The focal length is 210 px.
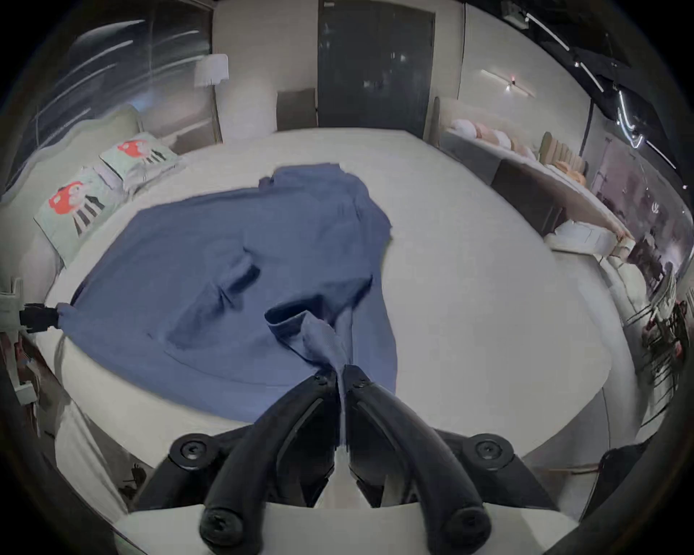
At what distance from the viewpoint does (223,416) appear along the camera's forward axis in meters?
0.111

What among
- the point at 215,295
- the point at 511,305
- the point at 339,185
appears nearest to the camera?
the point at 215,295

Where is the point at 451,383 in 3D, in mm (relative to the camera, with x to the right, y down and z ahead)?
(92, 93, 151)

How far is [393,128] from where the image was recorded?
2279mm

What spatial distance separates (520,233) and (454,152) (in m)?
2.209

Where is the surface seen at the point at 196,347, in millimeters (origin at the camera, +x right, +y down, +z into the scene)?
(-135, 62, 145)

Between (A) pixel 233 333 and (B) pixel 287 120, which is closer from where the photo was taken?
(A) pixel 233 333

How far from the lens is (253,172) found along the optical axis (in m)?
0.482

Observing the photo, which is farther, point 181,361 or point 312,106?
point 312,106

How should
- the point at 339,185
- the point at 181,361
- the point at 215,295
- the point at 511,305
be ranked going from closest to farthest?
the point at 181,361, the point at 215,295, the point at 511,305, the point at 339,185

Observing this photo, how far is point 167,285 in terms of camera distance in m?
0.189

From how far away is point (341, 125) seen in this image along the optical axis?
7.271 ft

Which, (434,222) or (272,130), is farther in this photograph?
(272,130)

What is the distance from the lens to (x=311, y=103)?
4.745ft

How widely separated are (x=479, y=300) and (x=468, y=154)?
2.196 meters

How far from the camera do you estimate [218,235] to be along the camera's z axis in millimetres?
255

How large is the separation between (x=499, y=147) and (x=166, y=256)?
2.953 m

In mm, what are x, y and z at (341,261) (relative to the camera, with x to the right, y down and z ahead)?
(-6, -20, 235)

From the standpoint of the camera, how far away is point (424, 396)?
14.5 centimetres

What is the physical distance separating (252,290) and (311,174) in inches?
12.77

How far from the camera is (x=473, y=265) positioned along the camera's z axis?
25.4 cm

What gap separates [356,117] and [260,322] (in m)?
2.918

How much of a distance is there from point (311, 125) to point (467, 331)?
2092 millimetres
